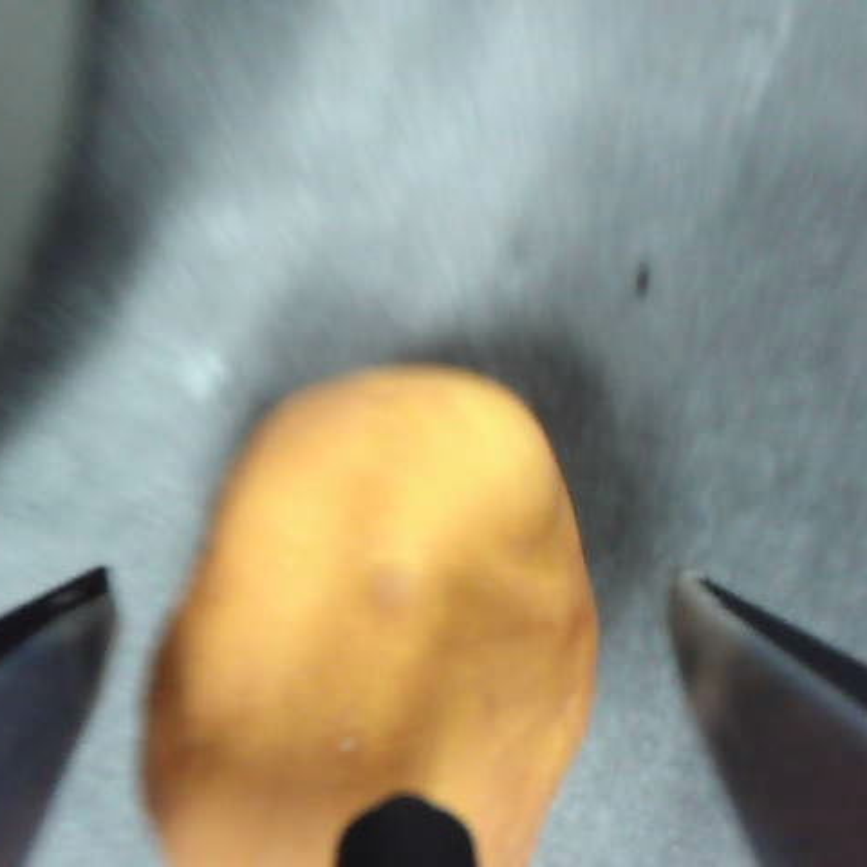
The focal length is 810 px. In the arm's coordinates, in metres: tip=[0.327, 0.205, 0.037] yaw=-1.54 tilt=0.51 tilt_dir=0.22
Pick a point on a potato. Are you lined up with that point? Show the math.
Potato: pixel (382, 613)
Spot straight below the gripper: (392, 588)
Gap right in the picture ≈ 0.002 m
Gap up in the picture ≈ -0.001 m
Picture right, in the arm's axes = (cos(yaw), sin(yaw)) = (cos(-1.54), sin(-1.54)) = (0.031, -1.000)
Picture up, in the arm's axes = (-sin(yaw), cos(yaw)) = (1.000, 0.031)
Move = gap right × picture right + gap up × picture up = 0.002 × (0.031, -1.000) + (-0.001) × (1.000, 0.031) = (-0.001, -0.002) m
Target = tip + move = (0.327, 0.205) + (-0.001, -0.002) = (0.326, 0.203) m
Distance to move = √((-0.001)² + (-0.002)²) = 0.002 m
Lined up (within 0.02 m)? 0.002 < 0.02, so yes
